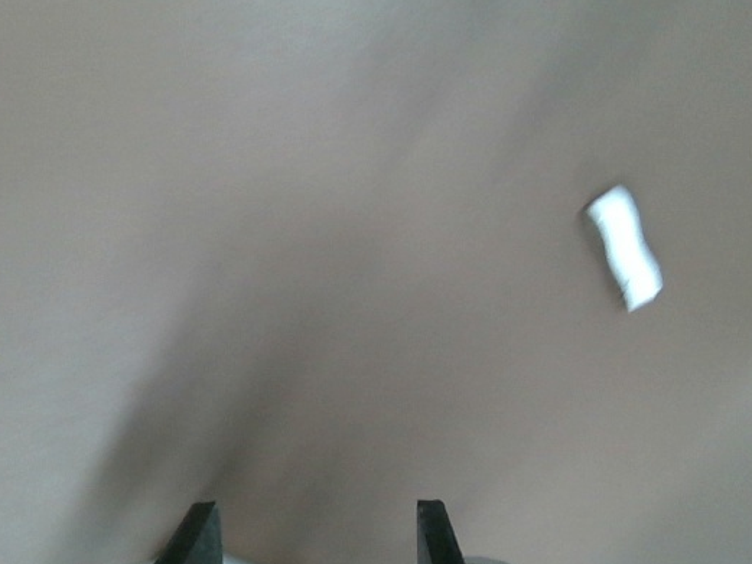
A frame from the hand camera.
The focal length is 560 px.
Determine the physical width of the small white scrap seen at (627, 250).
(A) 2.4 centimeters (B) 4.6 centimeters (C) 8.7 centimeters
(A)

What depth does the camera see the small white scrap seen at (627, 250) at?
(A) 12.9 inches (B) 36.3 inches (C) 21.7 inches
(A)

